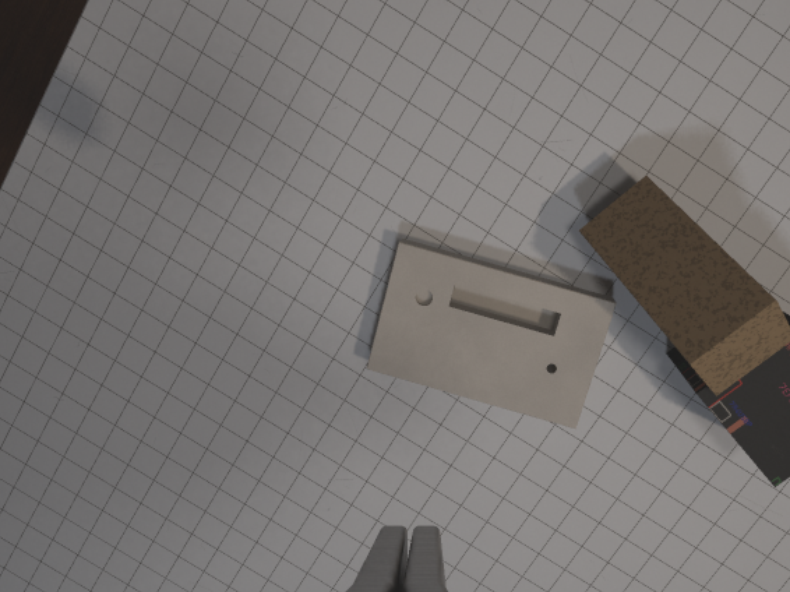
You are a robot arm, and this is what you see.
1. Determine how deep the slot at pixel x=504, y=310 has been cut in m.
0.012
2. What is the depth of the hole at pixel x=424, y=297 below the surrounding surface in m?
0.003
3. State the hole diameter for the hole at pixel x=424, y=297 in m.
0.009
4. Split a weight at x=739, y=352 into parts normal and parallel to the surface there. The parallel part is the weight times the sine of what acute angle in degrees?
42
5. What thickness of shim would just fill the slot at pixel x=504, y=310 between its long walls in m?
0.012
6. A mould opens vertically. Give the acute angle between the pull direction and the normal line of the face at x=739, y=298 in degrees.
48
